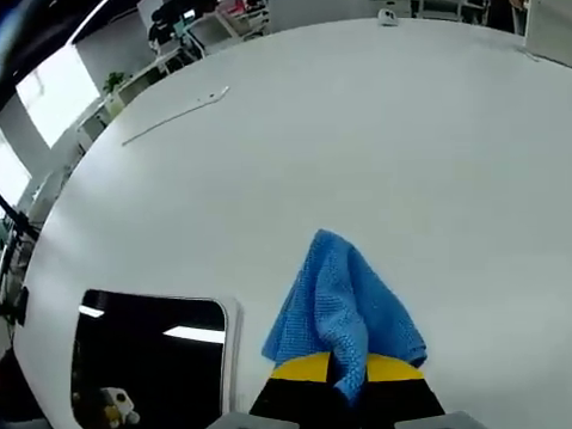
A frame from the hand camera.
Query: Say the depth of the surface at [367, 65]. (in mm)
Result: about 336 mm
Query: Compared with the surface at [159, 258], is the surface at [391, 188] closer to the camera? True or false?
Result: true
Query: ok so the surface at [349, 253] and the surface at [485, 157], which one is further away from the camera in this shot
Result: the surface at [485, 157]
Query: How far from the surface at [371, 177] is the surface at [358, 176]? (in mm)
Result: about 10 mm
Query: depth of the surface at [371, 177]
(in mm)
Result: about 183 mm
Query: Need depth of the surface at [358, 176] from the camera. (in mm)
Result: about 187 mm
